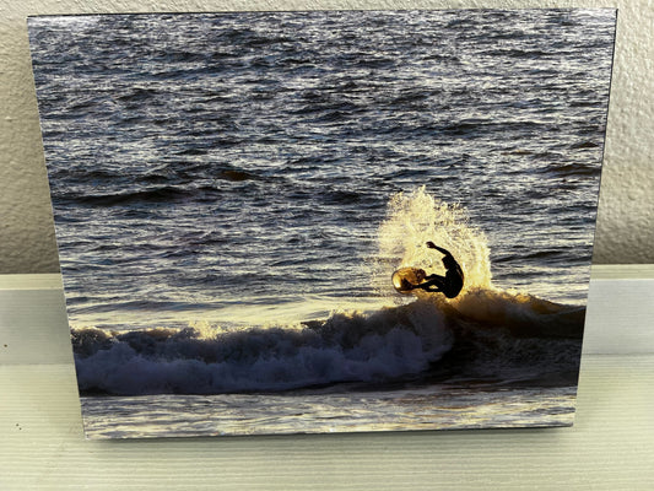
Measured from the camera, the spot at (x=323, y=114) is 38cm away.
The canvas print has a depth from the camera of 39cm.
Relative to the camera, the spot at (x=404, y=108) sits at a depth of 38cm.
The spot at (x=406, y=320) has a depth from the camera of 41cm.
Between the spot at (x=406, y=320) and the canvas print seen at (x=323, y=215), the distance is 6cm.
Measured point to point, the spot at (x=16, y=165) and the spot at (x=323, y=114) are 16cm apart.
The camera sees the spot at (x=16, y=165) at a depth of 44cm.
